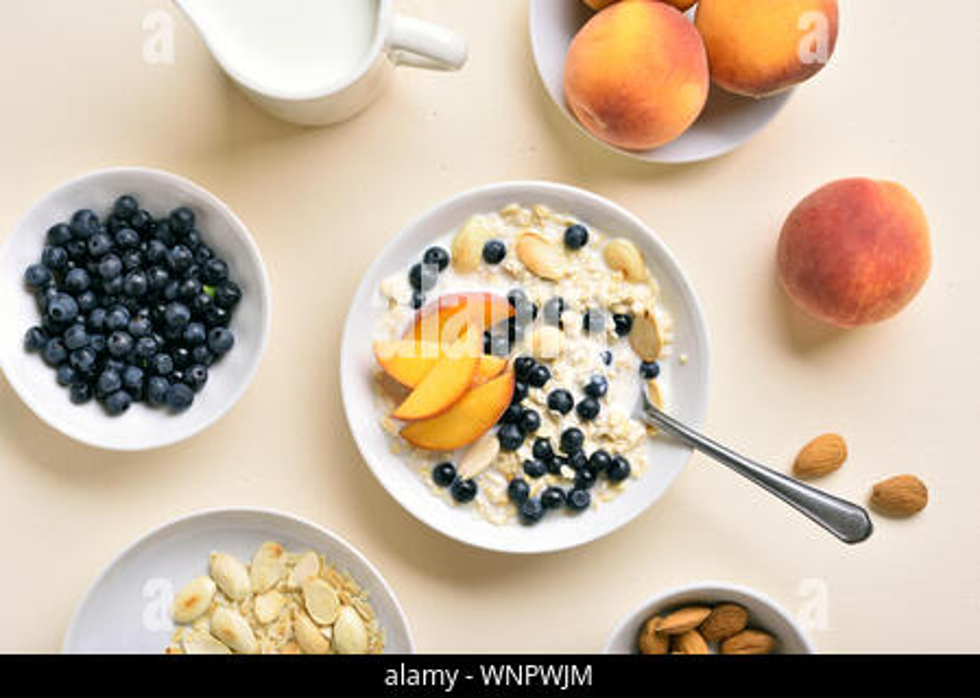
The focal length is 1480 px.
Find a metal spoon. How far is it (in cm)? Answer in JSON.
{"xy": [773, 480], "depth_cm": 66.3}
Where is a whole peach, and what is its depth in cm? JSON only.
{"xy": [854, 251], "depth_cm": 67.0}
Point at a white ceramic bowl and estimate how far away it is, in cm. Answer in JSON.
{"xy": [673, 374], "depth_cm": 70.0}
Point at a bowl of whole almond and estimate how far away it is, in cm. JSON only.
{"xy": [708, 624], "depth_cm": 69.1}
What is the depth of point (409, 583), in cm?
70.6
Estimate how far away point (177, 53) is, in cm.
70.1
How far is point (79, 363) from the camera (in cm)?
66.3
